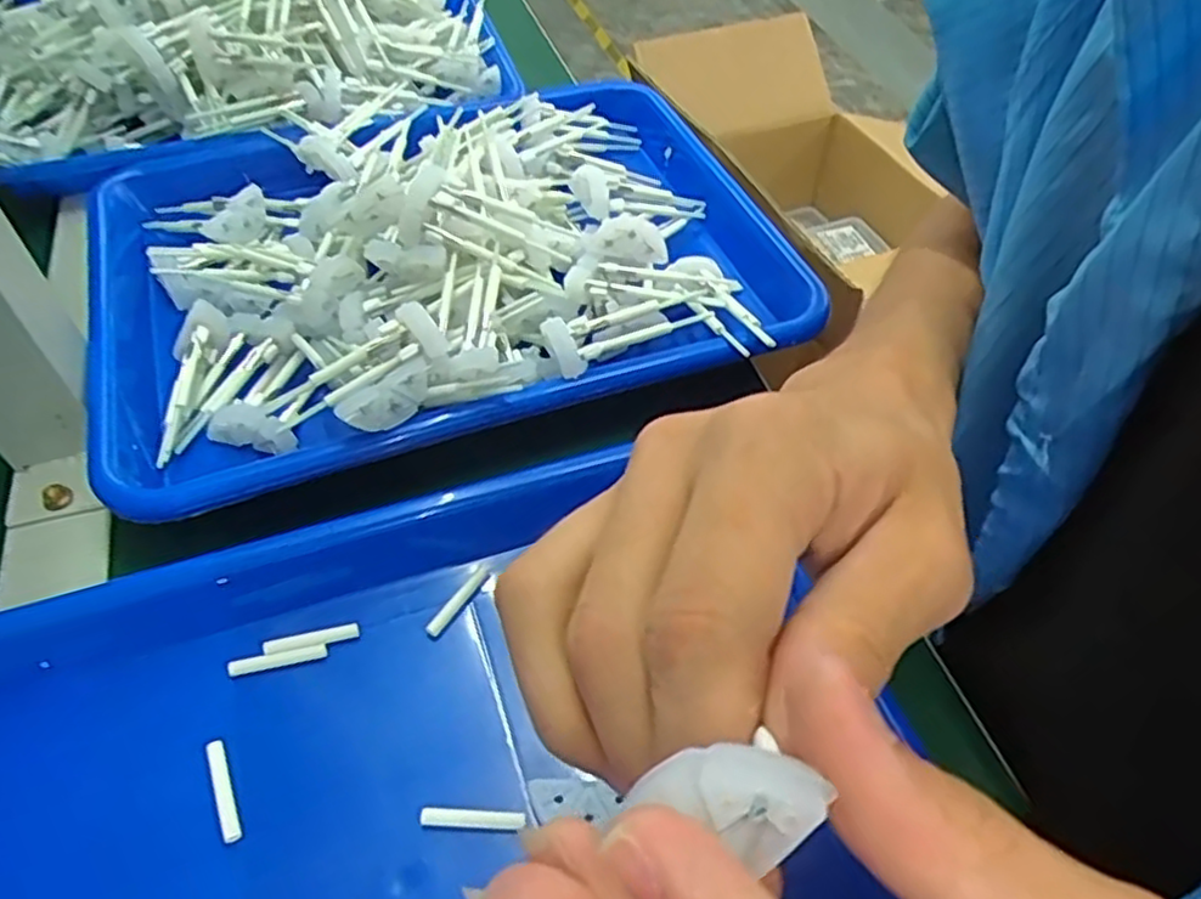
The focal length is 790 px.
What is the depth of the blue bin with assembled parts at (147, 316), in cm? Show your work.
Opposite edges: (89, 481), (816, 273)
Real size ≈ 38.1 cm
Apparent size = sqrt((816 - 89)^2 + (481 - 273)^2) = 756 px
Distance from the camera = focal length * real size / apparent size = 790 * 38.1 / 756 = 39.8 cm
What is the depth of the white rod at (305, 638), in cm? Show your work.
Opposite edges: (261, 650), (359, 630)
Real size ≈ 3.7 cm
Apparent size = sqrt((359 - 261)^2 + (650 - 630)^2) = 100 px
Distance from the camera = focal length * real size / apparent size = 790 * 3.7 / 100 = 29.2 cm
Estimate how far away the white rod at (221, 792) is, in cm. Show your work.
Opposite edges: (212, 741), (234, 843)
Real size ≈ 3.4 cm
Apparent size = sqrt((234 - 212)^2 + (843 - 741)^2) = 104 px
Distance from the camera = focal length * real size / apparent size = 790 * 3.4 / 104 = 25.8 cm
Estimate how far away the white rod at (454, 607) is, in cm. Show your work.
Opposite edges: (489, 566), (427, 636)
Real size ≈ 3.6 cm
Apparent size = sqrt((489 - 427)^2 + (636 - 566)^2) = 94 px
Distance from the camera = focal length * real size / apparent size = 790 * 3.6 / 94 = 30.3 cm
